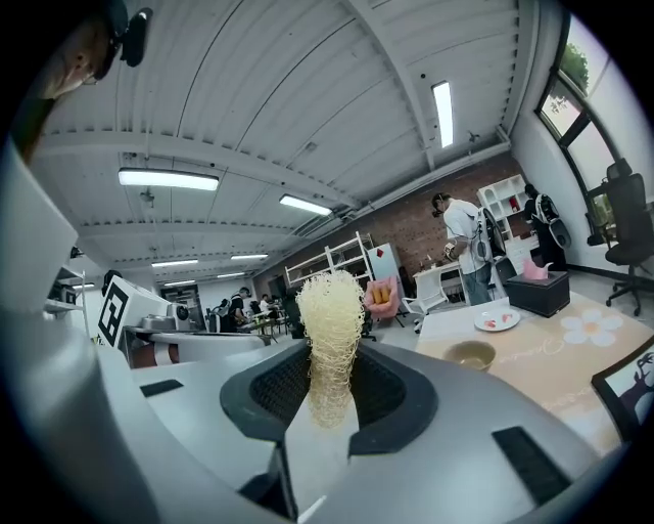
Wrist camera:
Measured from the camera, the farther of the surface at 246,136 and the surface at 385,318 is the surface at 385,318.
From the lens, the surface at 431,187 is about 2.87 meters away.
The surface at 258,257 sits 4.40 meters from the camera.
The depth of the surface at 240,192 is 2.32 meters.
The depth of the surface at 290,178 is 2.22 meters.
